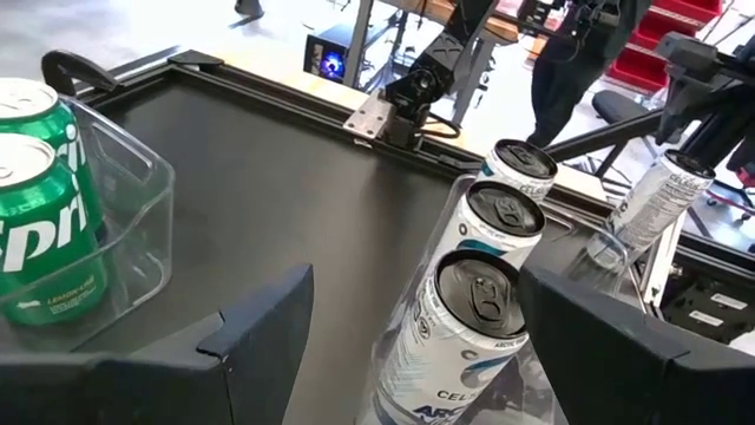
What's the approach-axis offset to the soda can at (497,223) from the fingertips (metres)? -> ~0.123 m
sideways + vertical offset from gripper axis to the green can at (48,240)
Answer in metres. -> 0.214 m left, 0.038 m down
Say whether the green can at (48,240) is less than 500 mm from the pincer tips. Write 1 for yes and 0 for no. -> 1
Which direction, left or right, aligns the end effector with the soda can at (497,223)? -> Right
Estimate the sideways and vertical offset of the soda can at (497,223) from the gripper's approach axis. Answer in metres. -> 0.061 m right, 0.029 m down
